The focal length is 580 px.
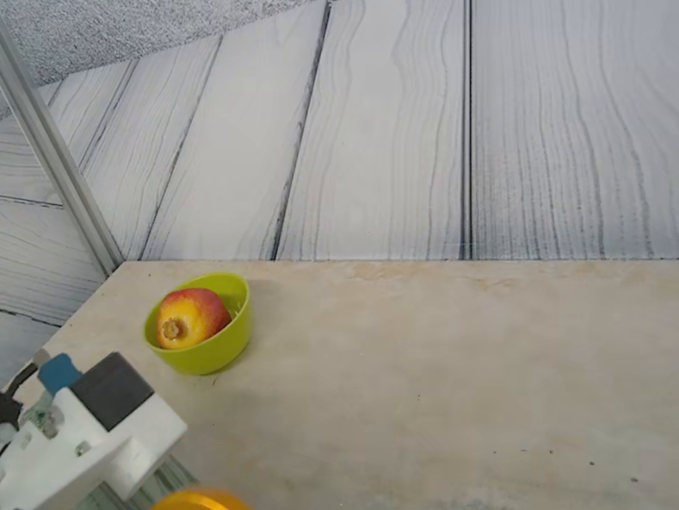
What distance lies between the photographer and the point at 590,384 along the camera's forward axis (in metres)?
0.35

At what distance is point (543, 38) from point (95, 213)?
44.7 cm

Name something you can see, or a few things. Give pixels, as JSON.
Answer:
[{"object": "lime bowl", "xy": [208, 362]}]

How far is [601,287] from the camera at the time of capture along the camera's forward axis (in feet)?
1.33

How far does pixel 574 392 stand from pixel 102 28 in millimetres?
748

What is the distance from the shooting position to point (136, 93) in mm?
631

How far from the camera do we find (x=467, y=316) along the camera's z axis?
389 millimetres

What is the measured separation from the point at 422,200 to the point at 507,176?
2.70 inches

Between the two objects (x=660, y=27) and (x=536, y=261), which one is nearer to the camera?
(x=536, y=261)

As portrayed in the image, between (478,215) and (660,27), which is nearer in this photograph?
(478,215)

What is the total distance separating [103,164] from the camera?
603 mm

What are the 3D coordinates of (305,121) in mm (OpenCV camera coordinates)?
(-37, -122, 562)

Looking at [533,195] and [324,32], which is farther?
[324,32]

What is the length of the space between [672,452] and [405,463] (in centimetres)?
13.0

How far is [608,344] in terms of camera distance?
14.62 inches

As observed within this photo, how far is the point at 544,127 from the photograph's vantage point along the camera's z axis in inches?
19.74

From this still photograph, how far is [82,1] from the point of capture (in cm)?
76.3

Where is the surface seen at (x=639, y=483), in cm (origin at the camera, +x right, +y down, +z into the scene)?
(13.9, 10.0, 30.9)
